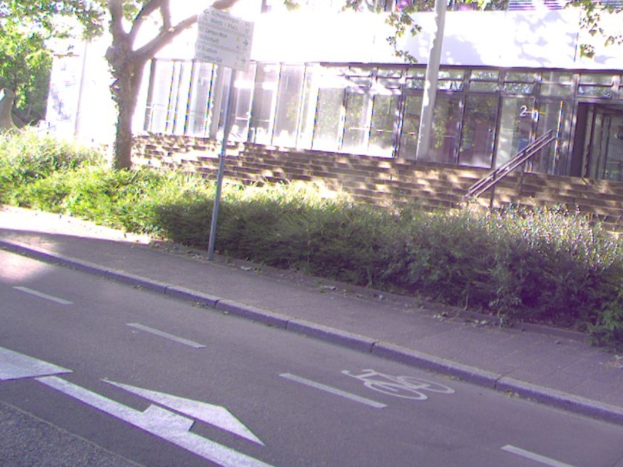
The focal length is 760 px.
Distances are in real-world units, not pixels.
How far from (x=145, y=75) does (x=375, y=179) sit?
666 centimetres

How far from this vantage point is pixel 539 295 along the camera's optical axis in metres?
8.72

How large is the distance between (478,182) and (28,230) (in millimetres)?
9871

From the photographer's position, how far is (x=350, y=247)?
34.6 ft

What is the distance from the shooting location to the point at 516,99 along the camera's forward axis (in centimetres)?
2356

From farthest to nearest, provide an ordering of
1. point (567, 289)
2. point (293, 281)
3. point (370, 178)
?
point (370, 178) → point (293, 281) → point (567, 289)

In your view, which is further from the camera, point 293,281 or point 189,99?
point 189,99

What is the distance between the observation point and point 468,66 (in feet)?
77.6

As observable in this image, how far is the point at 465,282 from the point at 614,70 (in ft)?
46.4

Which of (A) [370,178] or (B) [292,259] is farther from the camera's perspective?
(A) [370,178]

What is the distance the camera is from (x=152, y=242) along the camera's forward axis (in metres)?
12.8

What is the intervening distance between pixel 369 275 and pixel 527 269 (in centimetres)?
234

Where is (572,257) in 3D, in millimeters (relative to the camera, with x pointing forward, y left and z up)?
(8345, -2968, -276)

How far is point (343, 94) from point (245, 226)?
1772 centimetres

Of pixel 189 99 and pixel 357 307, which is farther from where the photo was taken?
pixel 189 99

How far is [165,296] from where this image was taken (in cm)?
954

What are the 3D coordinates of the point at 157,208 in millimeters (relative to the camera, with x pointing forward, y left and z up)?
(12934, 2418, 408)

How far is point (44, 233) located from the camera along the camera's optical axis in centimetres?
1302

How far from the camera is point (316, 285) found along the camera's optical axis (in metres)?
10.5

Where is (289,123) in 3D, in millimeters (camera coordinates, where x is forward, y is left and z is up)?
(40210, 1049, 5563)

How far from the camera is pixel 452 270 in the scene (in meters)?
9.22

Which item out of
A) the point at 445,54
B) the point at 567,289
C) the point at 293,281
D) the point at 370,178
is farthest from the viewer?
the point at 445,54

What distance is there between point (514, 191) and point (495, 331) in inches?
364
